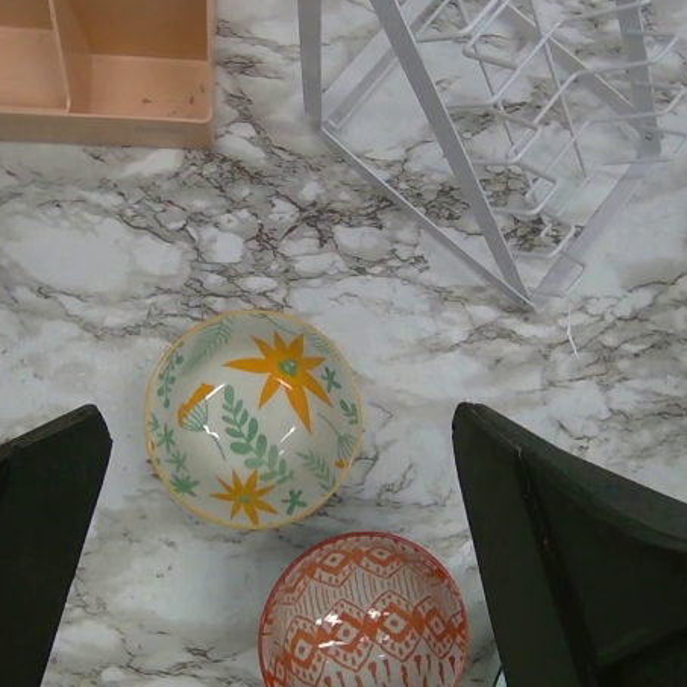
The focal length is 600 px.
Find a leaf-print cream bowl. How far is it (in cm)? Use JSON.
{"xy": [254, 417], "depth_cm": 37.6}
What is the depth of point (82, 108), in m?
0.37
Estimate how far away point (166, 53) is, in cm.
38.8
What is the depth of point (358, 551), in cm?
36.5
